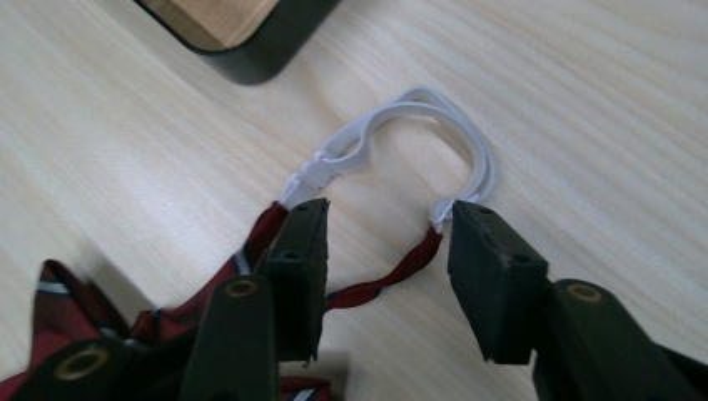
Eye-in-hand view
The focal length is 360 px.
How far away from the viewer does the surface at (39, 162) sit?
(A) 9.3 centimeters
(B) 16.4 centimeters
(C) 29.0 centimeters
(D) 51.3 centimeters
B
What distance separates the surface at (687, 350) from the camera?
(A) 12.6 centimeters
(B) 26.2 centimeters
A
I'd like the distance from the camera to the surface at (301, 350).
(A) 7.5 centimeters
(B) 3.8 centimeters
A
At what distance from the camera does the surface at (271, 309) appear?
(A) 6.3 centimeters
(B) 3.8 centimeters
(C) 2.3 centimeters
A
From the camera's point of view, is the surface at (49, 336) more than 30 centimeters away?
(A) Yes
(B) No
B
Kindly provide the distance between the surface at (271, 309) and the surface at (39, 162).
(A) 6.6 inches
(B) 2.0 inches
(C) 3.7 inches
A
